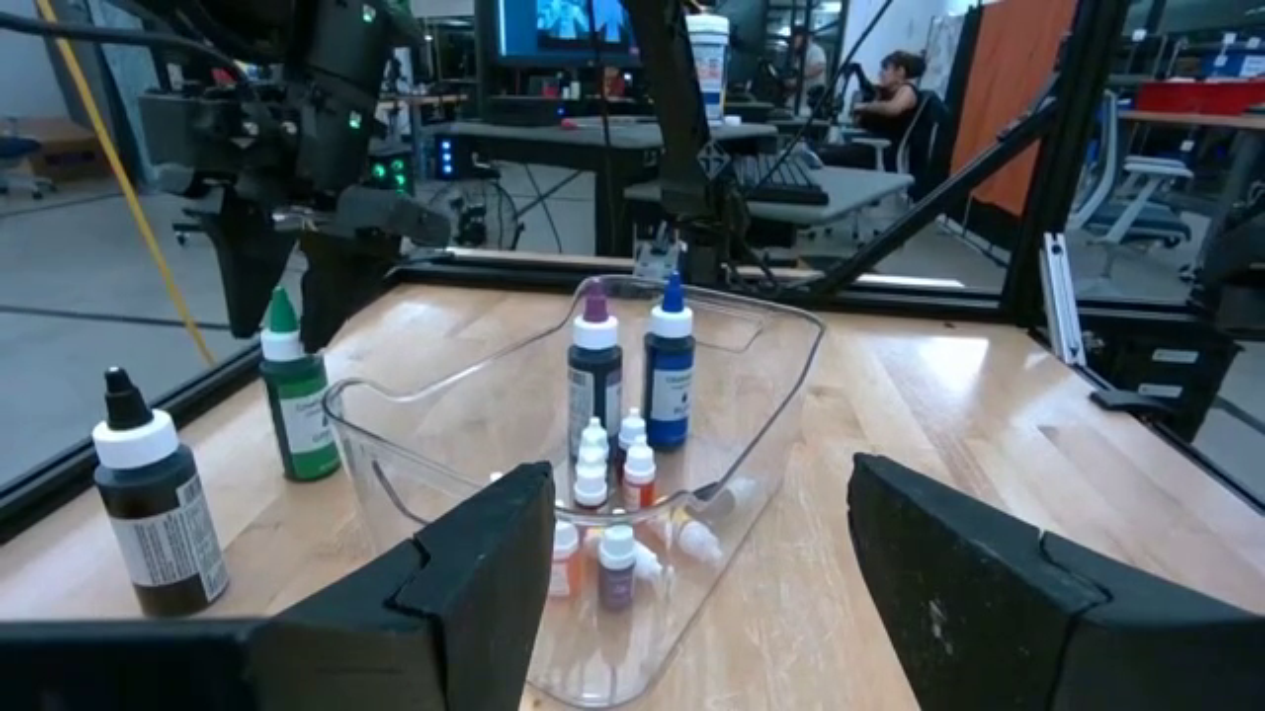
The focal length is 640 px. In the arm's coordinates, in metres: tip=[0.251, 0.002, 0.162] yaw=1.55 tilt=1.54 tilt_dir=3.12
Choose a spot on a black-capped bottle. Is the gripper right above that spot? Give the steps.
Black-capped bottle: at (151, 500)
Spot straight below the gripper: below the image
Gap right in the image ≈ -0.214 m
Gap up in the image ≈ 0.135 m
Image right, in the arm's axes = (cos(yaw), sin(yaw)) = (cos(1.55), sin(1.55)) = (0.021, 1.000)
Image up, in the arm's axes = (-sin(yaw), cos(yaw)) = (-1.000, 0.021)
Move = gap right * image right + gap up * image up = -0.214 * (0.021, 1.000) + 0.135 * (-1.000, 0.021) = (-0.139, -0.211) m
Goal = tip + move = (0.251, 0.002) + (-0.139, -0.211) = (0.112, -0.209) m
Length of the move = sqrt((-0.139)^2 + (-0.211)^2) = 0.253 m
Lined up (within 0.02 m)? 0.253 >= 0.02, so no
